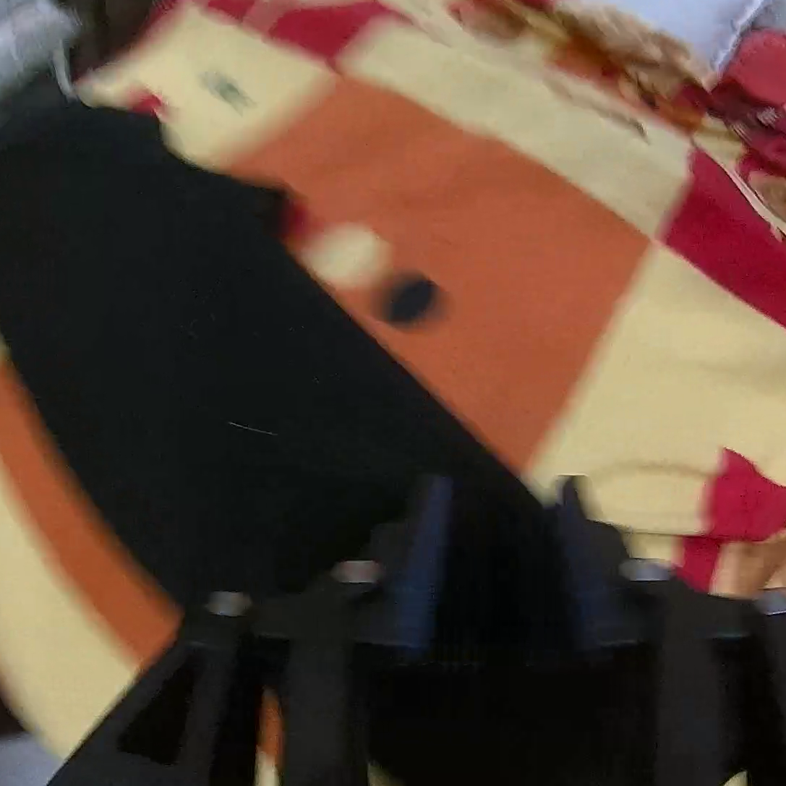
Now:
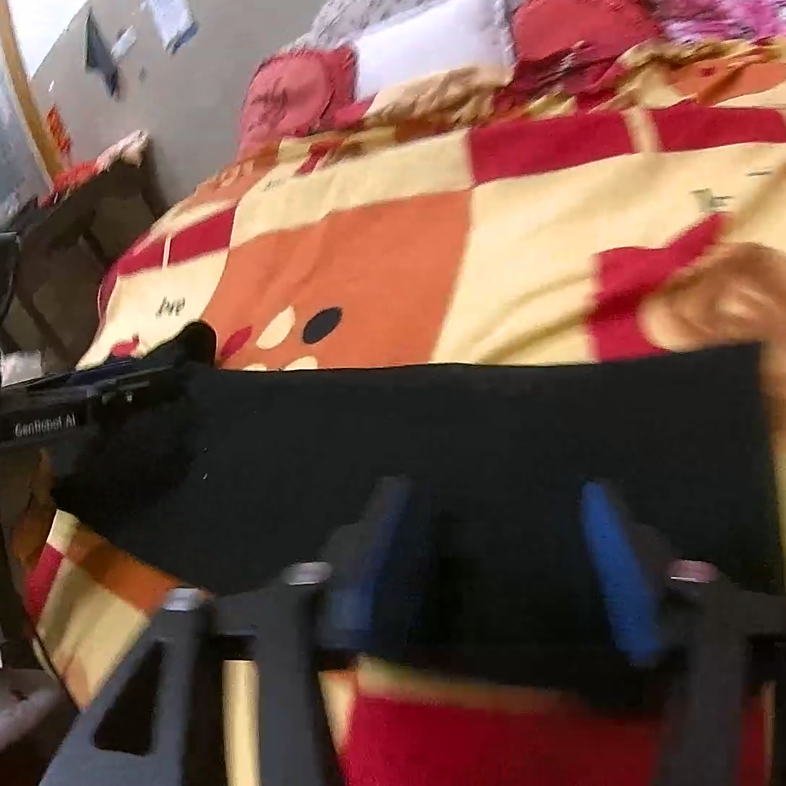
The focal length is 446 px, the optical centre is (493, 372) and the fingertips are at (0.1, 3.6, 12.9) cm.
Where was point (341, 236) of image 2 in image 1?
[486, 178]
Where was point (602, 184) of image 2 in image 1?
[763, 353]
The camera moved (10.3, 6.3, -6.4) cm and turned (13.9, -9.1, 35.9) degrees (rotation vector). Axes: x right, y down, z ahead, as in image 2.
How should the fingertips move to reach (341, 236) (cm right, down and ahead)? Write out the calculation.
Same point in image 1: (486, 178)
Lens distortion: small
With the camera's turn undone = (486, 178) rotated by (-13.9, 9.1, -35.9) degrees = (478, 308)
Disparity in x = 478 - 341 = 137 px
Pixels from centre = 478 - 493 = -15 px
Depth = (focal length · move right - pixels from centre · move ahead) / disparity = (446 · 10.3 - (-15) · (-6.4)) / 137 = (4593.8 - 96) / 137 = 4497.8 / 137 = 32.8 cm
Right of the camera ≈ -12.1 cm
Down from the camera ≈ -10.8 cm
Offset = (right, down, depth) - fingertips = (-12.1, -10.8, 32.8) - (0.1, 3.6, 12.9) = (-12.2, -14.4, 19.9) cm
Is that point where the fingertips would close? no
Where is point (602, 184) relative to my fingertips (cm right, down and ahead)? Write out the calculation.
Same point in image 1: (763, 353)
Lens distortion: too large to triangulate
Estimated depth ≈ 28.1 cm
Right of the camera ≈ 7.5 cm
Down from the camera ≈ -13.0 cm
Offset = (right, down, depth) - fingertips = (7.5, -13.0, 28.1) - (0.1, 3.6, 12.9) = (7.4, -16.6, 15.2) cm
Is that point where the fingertips would close? no
